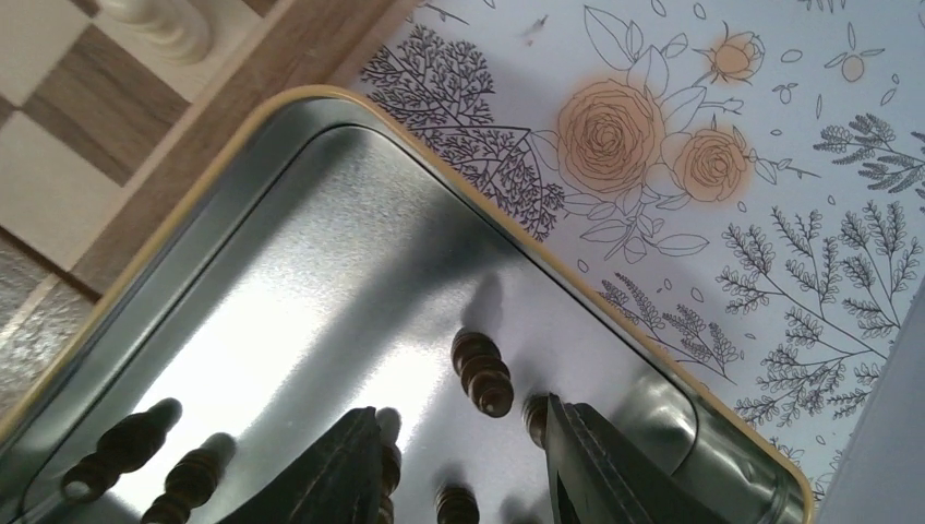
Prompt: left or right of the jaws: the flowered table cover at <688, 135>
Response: Right.

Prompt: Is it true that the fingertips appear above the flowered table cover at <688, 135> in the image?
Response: No.

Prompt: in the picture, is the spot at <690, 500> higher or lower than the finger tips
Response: Lower.

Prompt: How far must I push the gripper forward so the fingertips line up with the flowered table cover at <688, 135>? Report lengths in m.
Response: 0.103 metres.

